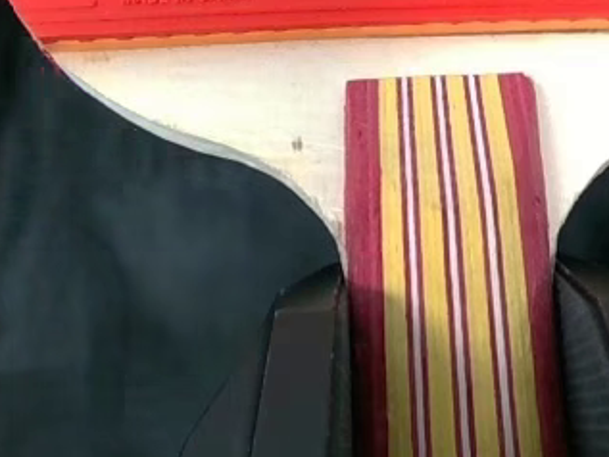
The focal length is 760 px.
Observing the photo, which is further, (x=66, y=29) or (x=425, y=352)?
(x=66, y=29)

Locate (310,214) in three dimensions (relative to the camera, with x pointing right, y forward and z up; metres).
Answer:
(0.001, 0.111, 0.002)

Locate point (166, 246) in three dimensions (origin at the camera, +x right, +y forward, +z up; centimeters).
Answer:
(-2.3, 13.0, -0.3)

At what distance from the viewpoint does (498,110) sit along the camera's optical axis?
0.098 meters

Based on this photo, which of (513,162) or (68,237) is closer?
(513,162)

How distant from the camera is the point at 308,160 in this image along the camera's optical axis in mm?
104

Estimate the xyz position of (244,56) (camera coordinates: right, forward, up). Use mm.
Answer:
(-9, 112, 25)

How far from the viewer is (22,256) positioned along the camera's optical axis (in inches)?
5.38

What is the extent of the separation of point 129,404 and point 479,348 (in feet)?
0.214

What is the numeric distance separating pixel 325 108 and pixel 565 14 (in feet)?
0.122

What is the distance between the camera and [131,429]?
123mm

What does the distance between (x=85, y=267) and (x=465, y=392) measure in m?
0.077

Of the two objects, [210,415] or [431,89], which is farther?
[431,89]

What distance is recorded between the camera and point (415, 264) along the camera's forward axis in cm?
8.7

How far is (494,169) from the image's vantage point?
0.093m

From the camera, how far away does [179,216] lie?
13.1 centimetres

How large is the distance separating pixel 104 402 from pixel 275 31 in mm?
65

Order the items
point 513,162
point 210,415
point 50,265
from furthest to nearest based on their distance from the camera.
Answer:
point 50,265 > point 513,162 > point 210,415

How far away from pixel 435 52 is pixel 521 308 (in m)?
0.043

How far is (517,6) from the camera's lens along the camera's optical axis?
10.7 cm

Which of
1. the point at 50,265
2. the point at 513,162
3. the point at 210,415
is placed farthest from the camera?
the point at 50,265

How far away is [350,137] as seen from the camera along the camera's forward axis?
102 mm

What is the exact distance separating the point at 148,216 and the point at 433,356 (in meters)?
0.067
